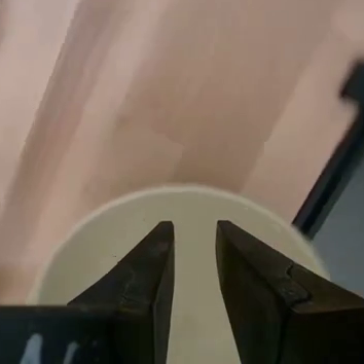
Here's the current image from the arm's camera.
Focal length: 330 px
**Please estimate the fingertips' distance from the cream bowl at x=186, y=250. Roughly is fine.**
12 centimeters

